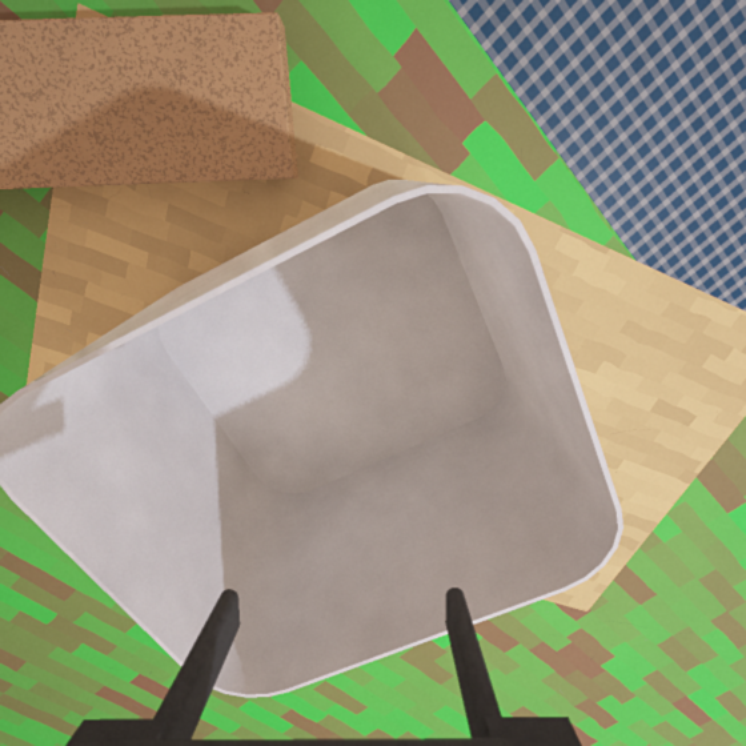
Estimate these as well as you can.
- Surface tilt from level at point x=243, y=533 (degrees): 90 degrees
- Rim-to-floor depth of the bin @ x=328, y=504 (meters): 0.141 meters
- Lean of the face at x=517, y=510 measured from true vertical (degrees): 0 degrees
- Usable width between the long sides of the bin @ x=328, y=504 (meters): 0.164 meters
